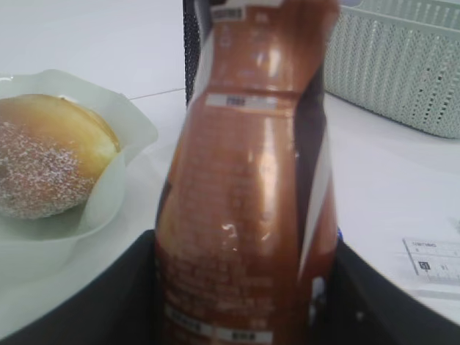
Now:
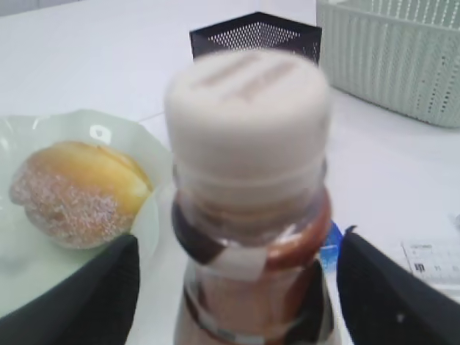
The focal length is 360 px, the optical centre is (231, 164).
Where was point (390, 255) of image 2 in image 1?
[389, 254]
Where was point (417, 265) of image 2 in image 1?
[421, 263]
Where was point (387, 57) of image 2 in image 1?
[385, 59]
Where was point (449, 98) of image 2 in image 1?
[448, 104]
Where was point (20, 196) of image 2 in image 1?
out of view
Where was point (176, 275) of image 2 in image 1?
hidden
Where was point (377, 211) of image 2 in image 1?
[373, 209]
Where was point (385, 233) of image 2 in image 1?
[382, 232]
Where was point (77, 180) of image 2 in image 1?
[30, 129]
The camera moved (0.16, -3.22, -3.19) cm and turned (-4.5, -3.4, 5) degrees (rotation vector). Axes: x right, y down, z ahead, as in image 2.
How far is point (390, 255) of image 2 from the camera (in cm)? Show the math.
Same point in image 1: (389, 254)
Lens distortion: small
Corrected for the turn = (389, 254) rotated by (4.5, 3.4, -5) degrees = (419, 212)
Disparity in y = 212 - 255 = -43 px
Pixels from centre = 212 - 164 = 48 px
Depth = (focal length * move down - pixels from centre * move ahead) / disparity = (360 * (-3.22) - 48 * (-3.19)) / (-43) = (-1159.2 - (-153.12)) / (-43) = -1006.08 / (-43) = 23.4 cm
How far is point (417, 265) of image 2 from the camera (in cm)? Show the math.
Same point in image 1: (421, 263)
Lens distortion: small
Corrected for the turn = (421, 263) rotated by (4.5, 3.4, -5) degrees = (453, 218)
Disparity in y = 218 - 265 = -47 px
Pixels from centre = 218 - 164 = 54 px
Depth = (focal length * move down - pixels from centre * move ahead) / disparity = (360 * (-3.22) - 54 * (-3.19)) / (-47) = (-1159.2 - (-172.26)) / (-47) = -986.94 / (-47) = 21.0 cm
